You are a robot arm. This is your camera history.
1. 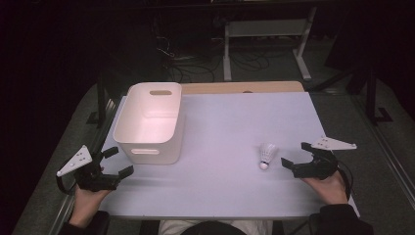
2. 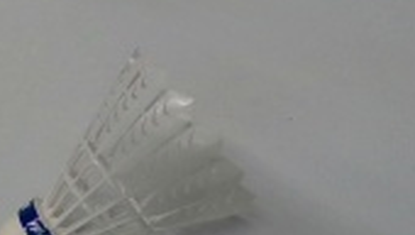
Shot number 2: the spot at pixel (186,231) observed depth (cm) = 17.9
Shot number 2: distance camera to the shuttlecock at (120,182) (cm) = 15.4
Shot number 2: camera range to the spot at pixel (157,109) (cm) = 15.2
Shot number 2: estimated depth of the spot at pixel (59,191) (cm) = 16.3
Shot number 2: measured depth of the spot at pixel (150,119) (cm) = 15.1
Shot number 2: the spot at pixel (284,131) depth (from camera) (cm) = 20.9
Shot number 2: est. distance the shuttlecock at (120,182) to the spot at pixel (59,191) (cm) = 2.3
